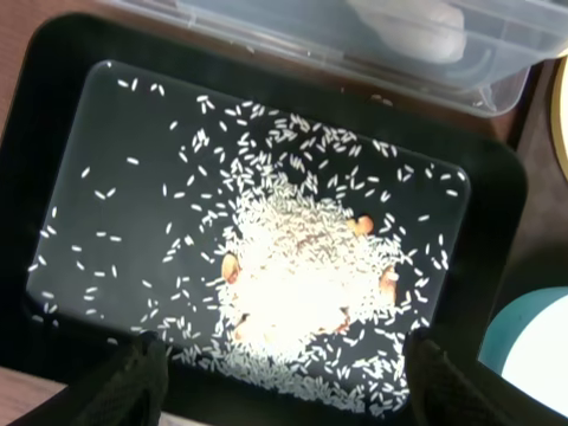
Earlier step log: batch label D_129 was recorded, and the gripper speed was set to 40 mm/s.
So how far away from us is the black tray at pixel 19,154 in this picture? 8.0 inches from the camera.
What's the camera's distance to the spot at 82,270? It's 9.2 inches away.
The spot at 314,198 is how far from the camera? It's 9.4 inches away.
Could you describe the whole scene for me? A dark tray sits on a brown surface, with many small white grains that look like rice scattered across it and heaped in a bright pile. A few orange-brown pieces are mixed into the pile. A clear plastic container is at the top, a teal-rimmed round item is at the right, and dark gripper fingers show at the bottom.
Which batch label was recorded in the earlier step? Batch label D_129
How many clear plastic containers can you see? There is one clear plastic container.
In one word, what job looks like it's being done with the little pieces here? Sorting
